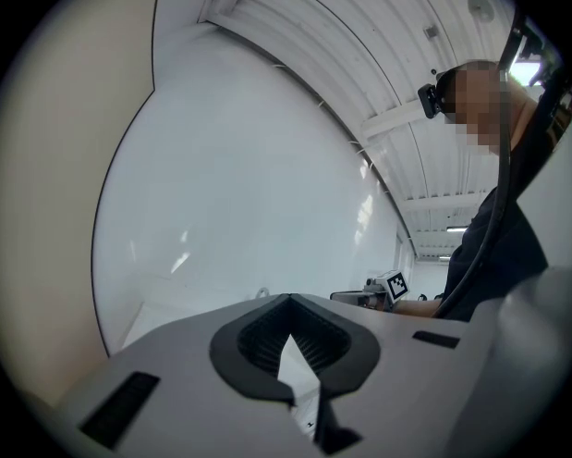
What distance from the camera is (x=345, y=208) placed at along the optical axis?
130.5 centimetres

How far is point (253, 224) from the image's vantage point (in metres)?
0.761

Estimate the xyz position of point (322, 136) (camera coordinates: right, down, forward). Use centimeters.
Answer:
(34.4, -89.1, 116.5)

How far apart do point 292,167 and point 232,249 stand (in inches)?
26.57

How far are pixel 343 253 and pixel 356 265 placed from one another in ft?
1.042

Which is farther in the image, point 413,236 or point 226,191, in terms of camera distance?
point 413,236

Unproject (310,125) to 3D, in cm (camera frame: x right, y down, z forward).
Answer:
(22.5, -94.7, 108.2)

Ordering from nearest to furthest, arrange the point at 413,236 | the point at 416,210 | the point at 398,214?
the point at 416,210
the point at 398,214
the point at 413,236

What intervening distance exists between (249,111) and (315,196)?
2.541ft

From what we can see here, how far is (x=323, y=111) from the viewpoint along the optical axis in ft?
4.023

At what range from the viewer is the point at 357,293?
0.326 meters

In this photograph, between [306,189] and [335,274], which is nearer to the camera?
[306,189]

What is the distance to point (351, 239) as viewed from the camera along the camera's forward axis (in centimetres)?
135.5

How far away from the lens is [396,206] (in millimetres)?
2495

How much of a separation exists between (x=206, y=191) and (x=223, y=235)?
23.1cm

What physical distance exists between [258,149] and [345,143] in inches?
46.75

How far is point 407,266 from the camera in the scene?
394.6cm

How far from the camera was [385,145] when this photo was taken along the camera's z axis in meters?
1.487

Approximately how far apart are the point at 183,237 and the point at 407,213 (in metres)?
3.960

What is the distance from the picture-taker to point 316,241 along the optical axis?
1.042 meters

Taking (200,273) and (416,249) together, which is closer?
(200,273)

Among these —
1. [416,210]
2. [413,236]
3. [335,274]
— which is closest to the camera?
[335,274]

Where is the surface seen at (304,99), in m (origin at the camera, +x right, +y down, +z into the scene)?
(0.177, -1.276, 1.063)
